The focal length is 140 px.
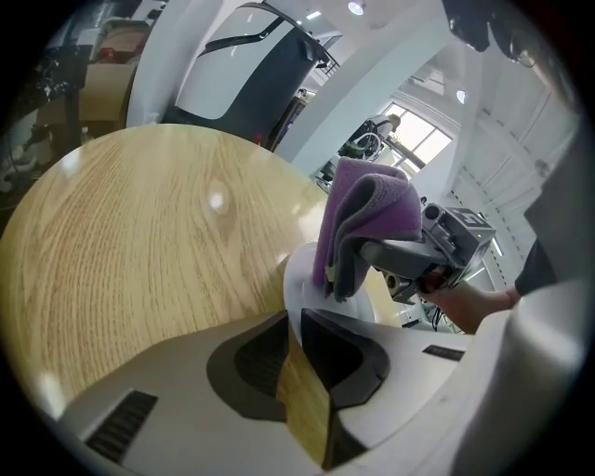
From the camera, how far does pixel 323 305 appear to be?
0.14 meters

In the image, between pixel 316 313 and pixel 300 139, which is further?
pixel 300 139

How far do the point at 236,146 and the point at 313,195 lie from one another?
191 mm

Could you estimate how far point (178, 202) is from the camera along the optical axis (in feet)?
0.32

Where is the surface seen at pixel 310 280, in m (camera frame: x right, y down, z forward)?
(0.013, 0.045, 0.146)

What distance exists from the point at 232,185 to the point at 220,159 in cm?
5.9

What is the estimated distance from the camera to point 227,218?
4.85 inches

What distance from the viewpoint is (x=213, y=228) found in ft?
0.35

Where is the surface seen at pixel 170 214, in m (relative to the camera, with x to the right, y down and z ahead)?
(-0.099, -0.019, 0.087)

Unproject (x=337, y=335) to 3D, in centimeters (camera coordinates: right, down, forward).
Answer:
(2.2, 5.3, 6.7)

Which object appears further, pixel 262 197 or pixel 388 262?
pixel 262 197

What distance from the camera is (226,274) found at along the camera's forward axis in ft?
0.31

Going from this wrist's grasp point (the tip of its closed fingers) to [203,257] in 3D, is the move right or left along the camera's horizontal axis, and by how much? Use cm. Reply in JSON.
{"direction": "left", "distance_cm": 7.6}

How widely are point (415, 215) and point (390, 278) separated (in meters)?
0.12

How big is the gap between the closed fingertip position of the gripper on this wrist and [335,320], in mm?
32

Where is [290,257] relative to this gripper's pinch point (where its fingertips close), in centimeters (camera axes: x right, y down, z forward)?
(-1.6, -3.3, 4.0)

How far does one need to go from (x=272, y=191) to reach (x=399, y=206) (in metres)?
0.17

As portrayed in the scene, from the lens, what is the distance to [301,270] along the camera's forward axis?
5.82 inches

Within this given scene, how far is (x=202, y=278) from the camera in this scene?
0.267ft

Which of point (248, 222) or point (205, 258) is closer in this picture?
point (205, 258)

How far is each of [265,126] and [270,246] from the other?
87.8cm

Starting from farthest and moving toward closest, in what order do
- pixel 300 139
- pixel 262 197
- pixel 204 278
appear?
pixel 300 139 > pixel 262 197 > pixel 204 278

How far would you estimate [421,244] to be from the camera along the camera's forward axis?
105mm

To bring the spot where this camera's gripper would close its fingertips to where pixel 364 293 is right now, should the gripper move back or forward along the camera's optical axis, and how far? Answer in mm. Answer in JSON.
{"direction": "forward", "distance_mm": 67}

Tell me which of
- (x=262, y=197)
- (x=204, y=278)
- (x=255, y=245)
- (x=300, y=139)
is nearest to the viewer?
(x=204, y=278)

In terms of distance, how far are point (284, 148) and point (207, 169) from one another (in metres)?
0.65

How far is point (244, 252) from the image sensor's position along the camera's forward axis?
11.6cm
